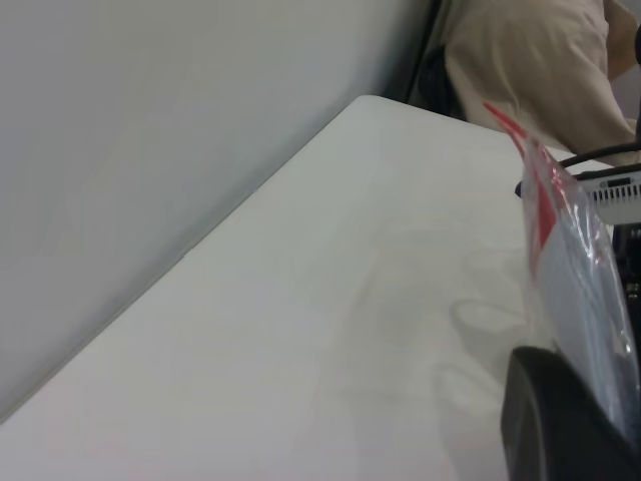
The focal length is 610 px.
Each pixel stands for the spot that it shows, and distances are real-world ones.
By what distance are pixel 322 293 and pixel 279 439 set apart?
0.13m

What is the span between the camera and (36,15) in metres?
0.27

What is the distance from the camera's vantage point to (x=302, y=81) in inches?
23.60

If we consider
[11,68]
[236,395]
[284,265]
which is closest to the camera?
[11,68]

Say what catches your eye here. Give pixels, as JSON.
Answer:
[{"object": "bag", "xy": [586, 291]}]

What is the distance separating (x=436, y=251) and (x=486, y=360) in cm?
12.6

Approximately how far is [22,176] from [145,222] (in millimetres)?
118

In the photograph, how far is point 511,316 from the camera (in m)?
0.46

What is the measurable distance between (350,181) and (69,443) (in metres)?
0.36

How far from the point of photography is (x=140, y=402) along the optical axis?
334mm

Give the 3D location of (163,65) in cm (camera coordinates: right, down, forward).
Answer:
(-9.8, -11.0, 37.1)

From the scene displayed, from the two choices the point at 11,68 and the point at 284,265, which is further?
the point at 284,265

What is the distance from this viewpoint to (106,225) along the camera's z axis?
0.37 metres

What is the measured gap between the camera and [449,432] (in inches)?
13.99

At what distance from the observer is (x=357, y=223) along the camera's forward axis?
0.53m

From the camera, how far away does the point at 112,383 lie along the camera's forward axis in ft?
1.12

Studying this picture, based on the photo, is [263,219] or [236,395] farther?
[263,219]

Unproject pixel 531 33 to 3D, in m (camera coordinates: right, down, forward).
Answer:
(0.273, -0.288, 0.831)
